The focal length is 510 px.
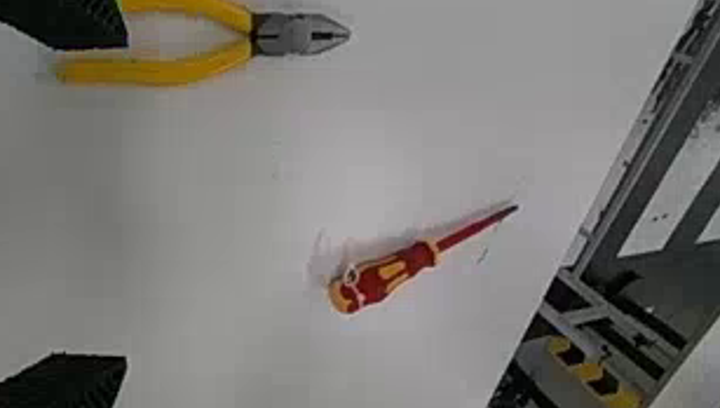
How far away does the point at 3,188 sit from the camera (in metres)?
0.252

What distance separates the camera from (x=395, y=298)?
478 mm

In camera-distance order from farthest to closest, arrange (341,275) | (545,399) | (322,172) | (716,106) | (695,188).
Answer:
(695,188), (716,106), (545,399), (341,275), (322,172)

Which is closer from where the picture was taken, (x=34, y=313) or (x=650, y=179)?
(x=34, y=313)

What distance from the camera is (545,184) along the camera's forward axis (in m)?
0.502

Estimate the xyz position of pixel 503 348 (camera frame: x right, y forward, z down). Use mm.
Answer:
(176, 647, 179)

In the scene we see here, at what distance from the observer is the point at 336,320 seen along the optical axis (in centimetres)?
45.1

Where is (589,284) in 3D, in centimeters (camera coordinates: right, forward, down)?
(108.1, 249.5, 38.4)

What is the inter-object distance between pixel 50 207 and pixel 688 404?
1572mm

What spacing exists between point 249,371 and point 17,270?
0.211m

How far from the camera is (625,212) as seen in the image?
2.284m

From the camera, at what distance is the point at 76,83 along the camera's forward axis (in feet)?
0.780

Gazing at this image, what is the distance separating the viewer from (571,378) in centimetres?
254.9

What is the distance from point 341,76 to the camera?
0.323m

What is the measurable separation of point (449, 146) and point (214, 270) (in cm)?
20.3

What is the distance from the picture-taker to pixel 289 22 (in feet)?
0.908

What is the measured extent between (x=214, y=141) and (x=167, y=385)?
0.688 feet

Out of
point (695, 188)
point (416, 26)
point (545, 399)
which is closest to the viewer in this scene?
point (416, 26)

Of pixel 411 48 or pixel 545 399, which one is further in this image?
pixel 545 399

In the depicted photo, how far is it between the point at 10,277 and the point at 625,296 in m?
3.006

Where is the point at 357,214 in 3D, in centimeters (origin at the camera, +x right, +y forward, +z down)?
(-0.3, 39.6, 0.8)

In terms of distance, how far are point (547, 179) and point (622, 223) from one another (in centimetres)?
207.4

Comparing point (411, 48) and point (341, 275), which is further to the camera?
point (341, 275)
